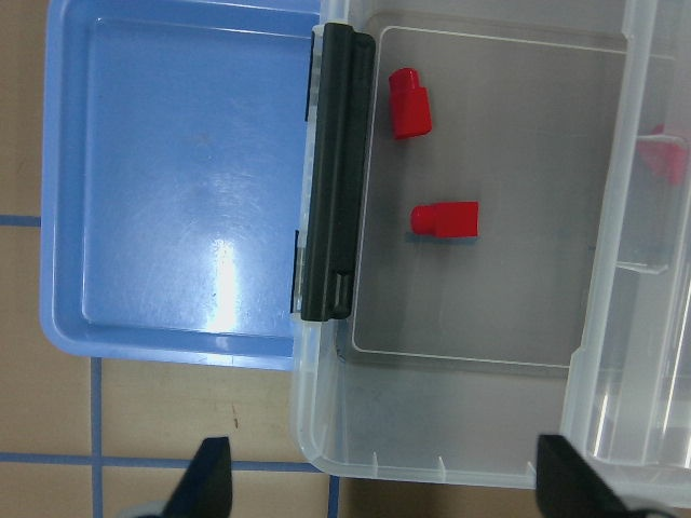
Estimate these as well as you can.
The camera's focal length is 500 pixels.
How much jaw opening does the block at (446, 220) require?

3.1 centimeters

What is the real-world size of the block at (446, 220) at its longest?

6.0 centimeters

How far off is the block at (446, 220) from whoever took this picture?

44.0 centimeters

